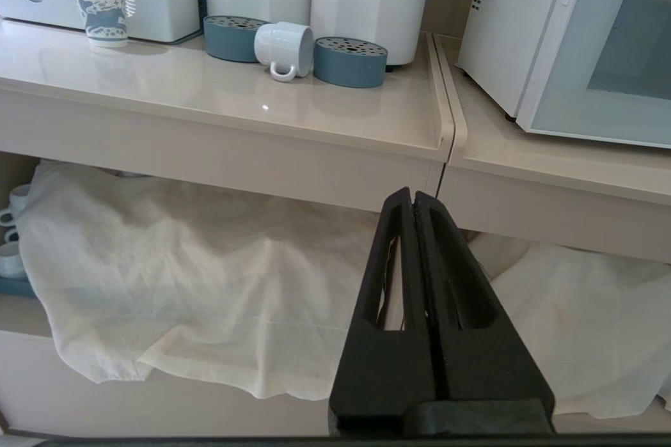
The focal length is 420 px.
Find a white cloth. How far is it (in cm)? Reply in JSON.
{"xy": [195, 278], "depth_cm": 76.0}
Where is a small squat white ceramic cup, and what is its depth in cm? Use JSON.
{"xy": [7, 263], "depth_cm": 80.1}
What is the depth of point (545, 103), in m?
0.54
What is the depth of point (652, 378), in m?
0.79
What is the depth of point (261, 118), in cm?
49.8
